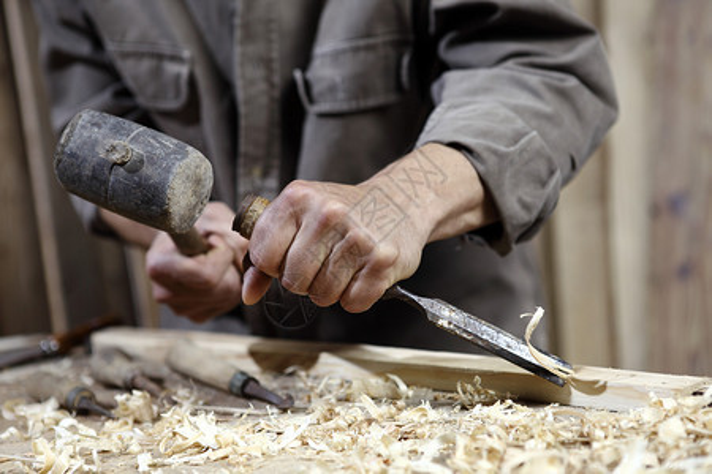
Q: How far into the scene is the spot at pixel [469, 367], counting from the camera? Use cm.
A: 92.3 centimetres
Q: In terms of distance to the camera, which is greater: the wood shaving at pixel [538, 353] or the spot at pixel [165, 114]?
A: the spot at pixel [165, 114]
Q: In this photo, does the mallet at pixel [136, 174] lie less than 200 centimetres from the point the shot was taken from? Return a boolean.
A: true
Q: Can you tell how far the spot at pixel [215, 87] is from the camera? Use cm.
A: 126.3 centimetres
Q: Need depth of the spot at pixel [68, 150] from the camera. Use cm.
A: 86.8 centimetres
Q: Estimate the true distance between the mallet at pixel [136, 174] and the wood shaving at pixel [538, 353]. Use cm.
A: 33.2 centimetres
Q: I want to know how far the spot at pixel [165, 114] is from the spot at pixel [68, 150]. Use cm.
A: 42.8 centimetres
